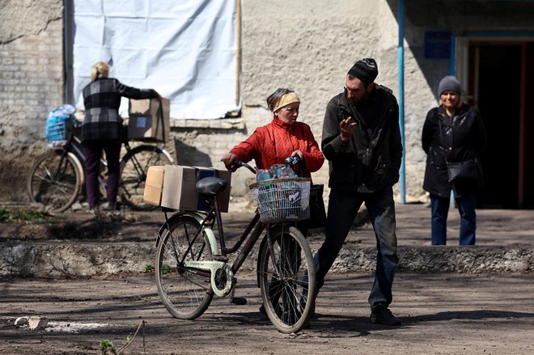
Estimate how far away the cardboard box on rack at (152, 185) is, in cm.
1369.5
